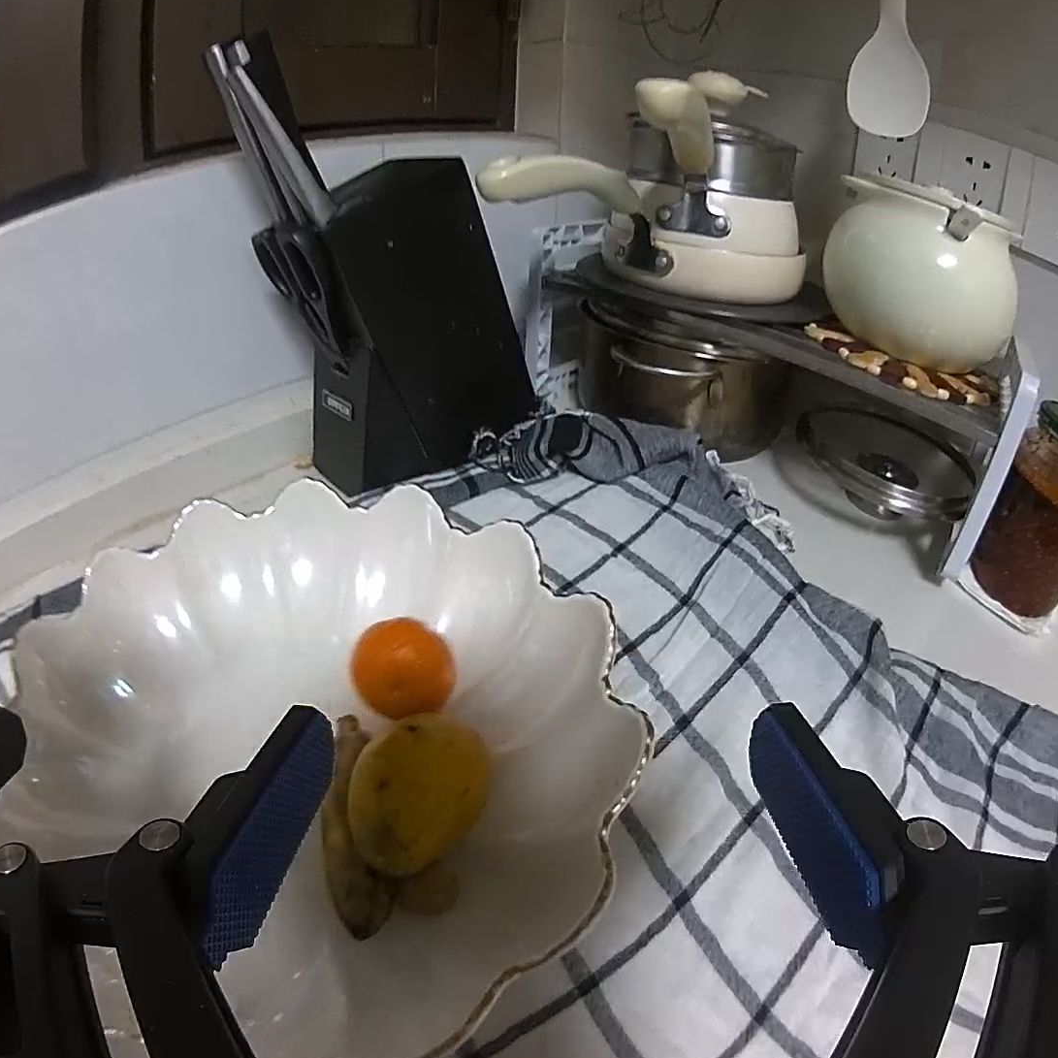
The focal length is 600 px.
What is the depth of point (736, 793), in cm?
24.9
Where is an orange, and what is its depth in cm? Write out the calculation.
Position in the image: (404, 666)
Endpoints: (350, 678), (453, 656)
Size in the image = √((453 - 350)² + (678 - 656)²) = 105 px
True size ≈ 4.8 cm
Distance from the camera = focal length · true size / size in the image = 600 · 4.8 / 105 = 27.4 cm
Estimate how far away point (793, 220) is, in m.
0.402
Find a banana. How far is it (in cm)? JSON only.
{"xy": [359, 887], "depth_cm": 17.8}
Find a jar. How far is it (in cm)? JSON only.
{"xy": [1047, 509], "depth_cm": 29.7}
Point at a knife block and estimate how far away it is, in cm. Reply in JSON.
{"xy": [427, 315], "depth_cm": 36.1}
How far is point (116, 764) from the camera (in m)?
0.220
